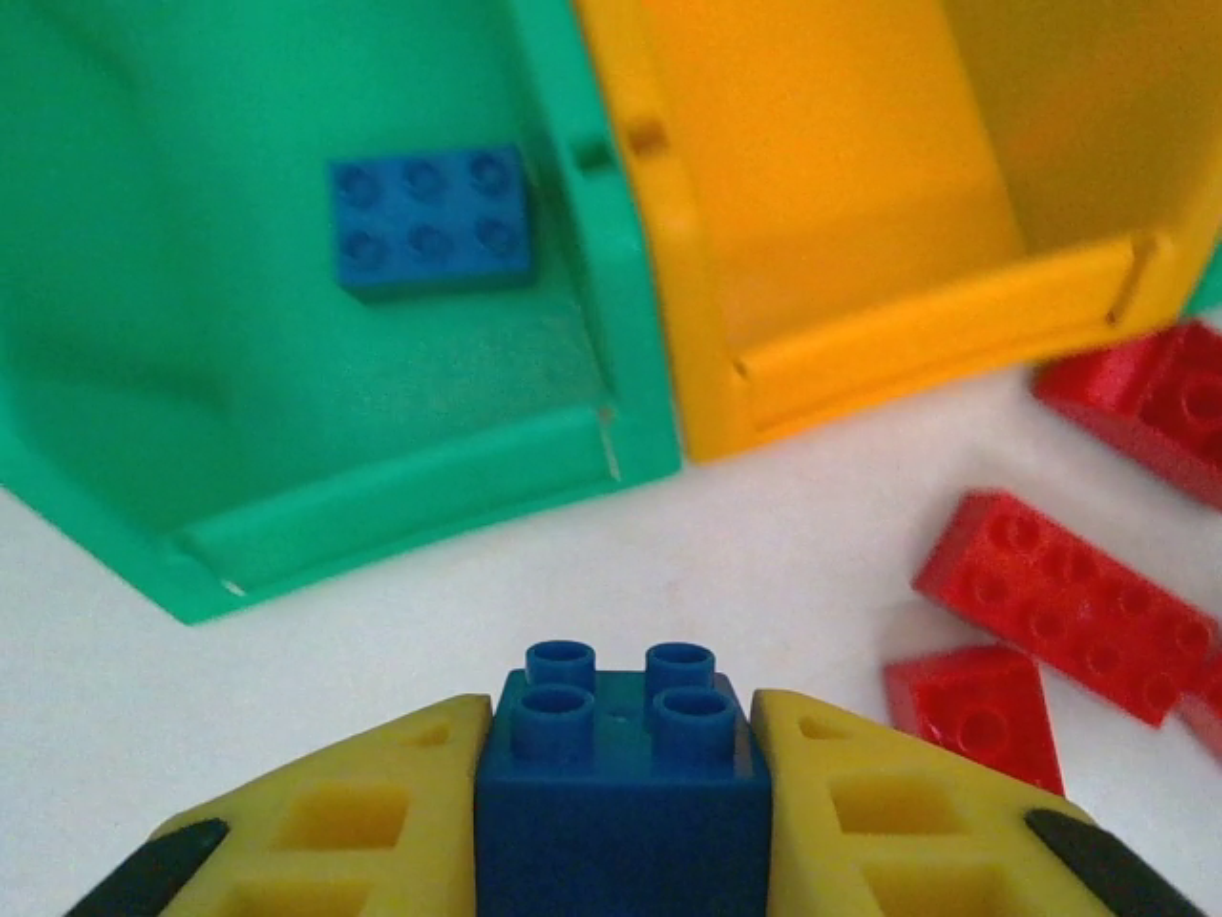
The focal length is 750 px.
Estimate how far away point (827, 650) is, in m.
0.202
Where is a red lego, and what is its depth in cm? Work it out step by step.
Pixel: (1060, 593)
Opposite edges: (1039, 659), (1100, 551)
Size in the image = sqrt((1100 - 1039)^2 + (659 - 551)^2) = 124 px
True size ≈ 3.1 cm
Distance = focal length * true size / size in the image = 750 * 3.1 / 124 = 18.8 cm
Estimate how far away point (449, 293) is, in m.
0.198
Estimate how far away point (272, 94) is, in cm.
20.4
